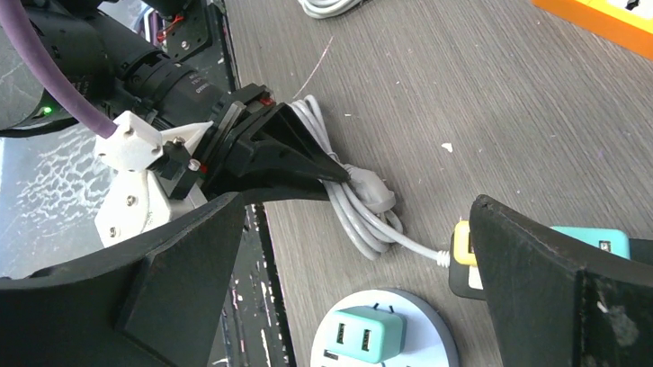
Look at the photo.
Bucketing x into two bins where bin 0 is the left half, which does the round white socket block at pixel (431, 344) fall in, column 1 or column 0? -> column 1
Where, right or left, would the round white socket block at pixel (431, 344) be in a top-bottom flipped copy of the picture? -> right
